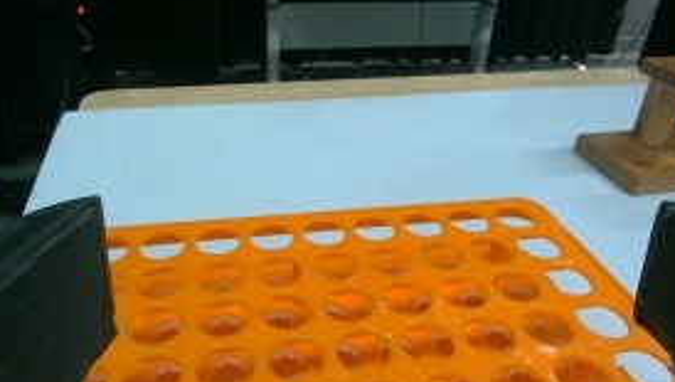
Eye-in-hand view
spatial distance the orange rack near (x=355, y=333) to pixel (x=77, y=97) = 57.8 inches
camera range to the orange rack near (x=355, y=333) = 7.3 inches
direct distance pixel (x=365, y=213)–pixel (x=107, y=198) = 7.1 inches
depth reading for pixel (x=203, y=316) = 7.4 inches
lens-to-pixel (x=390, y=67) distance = 93.6 inches
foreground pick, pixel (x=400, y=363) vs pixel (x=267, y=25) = pixel (x=400, y=363)
